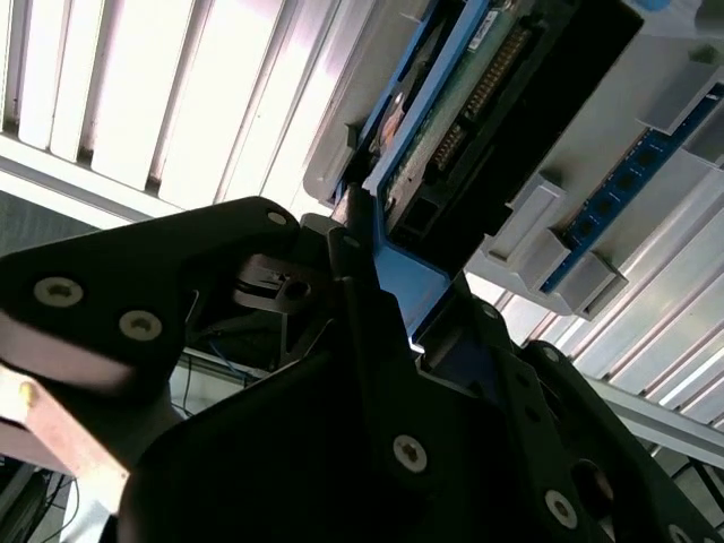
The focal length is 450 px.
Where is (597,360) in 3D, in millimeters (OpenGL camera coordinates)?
(180, -70, -338)

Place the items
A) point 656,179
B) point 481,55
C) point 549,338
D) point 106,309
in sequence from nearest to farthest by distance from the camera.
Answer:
point 106,309 → point 481,55 → point 656,179 → point 549,338

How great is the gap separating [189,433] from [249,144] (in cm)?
21.9

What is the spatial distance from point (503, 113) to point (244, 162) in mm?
192

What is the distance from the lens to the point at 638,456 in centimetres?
9.2

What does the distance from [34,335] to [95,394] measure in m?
0.012

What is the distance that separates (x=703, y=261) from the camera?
11.63 inches

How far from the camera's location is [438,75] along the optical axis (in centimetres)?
12.8

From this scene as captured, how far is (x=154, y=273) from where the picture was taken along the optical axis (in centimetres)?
7.9

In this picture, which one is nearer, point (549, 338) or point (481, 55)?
point (481, 55)

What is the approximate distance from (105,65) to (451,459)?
25.9cm

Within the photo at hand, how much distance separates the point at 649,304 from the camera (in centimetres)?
31.3

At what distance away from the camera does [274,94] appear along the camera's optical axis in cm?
24.2

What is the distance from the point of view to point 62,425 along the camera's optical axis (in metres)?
0.065

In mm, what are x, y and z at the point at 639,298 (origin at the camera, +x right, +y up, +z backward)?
(195, -21, -310)

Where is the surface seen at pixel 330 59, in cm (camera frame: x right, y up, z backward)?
(-1.6, 10.9, -23.3)

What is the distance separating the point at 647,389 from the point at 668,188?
18.1 cm

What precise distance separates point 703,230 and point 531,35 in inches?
10.46

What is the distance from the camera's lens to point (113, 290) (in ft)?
0.238

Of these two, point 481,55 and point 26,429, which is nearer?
point 26,429

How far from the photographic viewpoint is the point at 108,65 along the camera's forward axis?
0.233 m

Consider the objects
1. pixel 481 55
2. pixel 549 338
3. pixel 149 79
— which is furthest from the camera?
pixel 549 338
